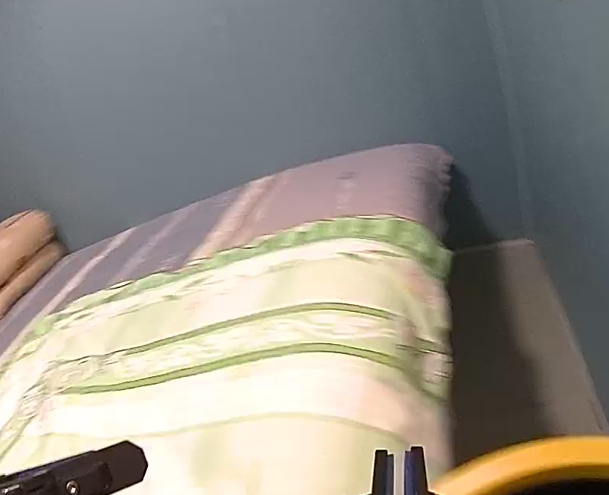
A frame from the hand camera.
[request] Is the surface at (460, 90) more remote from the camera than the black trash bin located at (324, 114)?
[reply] Black trash bin not found.
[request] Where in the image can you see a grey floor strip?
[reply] (513, 335)
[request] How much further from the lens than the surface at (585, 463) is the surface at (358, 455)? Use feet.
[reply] 0.4
